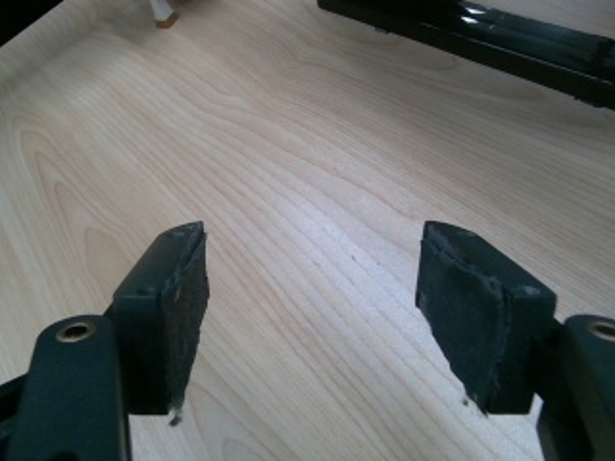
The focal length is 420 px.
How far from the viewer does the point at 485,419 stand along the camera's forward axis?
15.5cm

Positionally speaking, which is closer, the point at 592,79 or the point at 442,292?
the point at 442,292

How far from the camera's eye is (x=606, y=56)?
0.681 ft

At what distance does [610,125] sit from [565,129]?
0.017m

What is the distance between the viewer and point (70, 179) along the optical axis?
0.282m

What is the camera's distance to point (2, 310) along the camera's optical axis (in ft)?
0.781

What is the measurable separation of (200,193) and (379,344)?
135 mm

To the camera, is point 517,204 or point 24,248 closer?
point 517,204

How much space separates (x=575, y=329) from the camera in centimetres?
6.9

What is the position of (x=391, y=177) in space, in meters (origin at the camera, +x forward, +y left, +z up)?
(0.217, -0.042, 0.027)

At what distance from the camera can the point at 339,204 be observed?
0.217 metres

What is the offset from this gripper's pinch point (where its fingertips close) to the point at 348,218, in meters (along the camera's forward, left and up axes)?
(0.099, -0.019, 0.013)

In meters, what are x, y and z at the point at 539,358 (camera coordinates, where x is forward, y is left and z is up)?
(0.072, -0.039, -0.021)

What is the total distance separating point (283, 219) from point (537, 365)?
15.9cm

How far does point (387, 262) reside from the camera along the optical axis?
0.195 meters

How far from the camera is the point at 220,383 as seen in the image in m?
0.184

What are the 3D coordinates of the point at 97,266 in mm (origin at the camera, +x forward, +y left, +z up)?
(237, 124, -21)

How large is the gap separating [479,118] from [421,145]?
32mm

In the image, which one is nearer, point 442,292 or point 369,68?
point 442,292

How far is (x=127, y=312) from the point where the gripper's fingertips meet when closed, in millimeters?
56

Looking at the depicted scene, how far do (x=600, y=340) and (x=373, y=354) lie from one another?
116 millimetres

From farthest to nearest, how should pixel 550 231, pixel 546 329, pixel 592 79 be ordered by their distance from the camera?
pixel 592 79
pixel 550 231
pixel 546 329

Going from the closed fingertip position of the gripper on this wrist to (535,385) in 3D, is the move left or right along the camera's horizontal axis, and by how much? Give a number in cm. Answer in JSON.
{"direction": "right", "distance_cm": 3.7}

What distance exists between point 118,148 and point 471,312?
0.894 ft

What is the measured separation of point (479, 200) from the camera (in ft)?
0.653

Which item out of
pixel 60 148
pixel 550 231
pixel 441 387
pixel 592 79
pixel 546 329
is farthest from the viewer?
pixel 60 148

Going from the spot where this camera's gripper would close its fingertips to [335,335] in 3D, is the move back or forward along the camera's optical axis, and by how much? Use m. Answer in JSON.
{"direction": "forward", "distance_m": 0.071}
